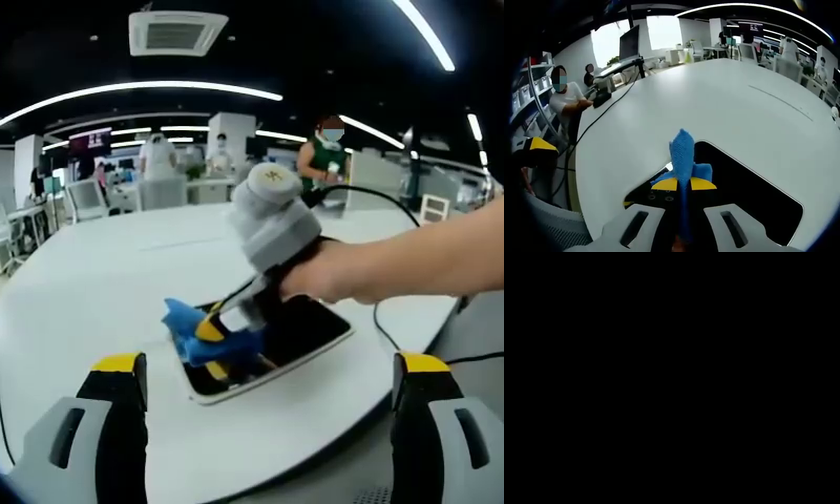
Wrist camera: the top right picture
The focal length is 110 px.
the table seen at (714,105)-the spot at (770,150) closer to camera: spot at (770,150)
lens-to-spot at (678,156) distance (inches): 4.4
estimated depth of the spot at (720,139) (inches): 7.0
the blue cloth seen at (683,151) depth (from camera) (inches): 4.4
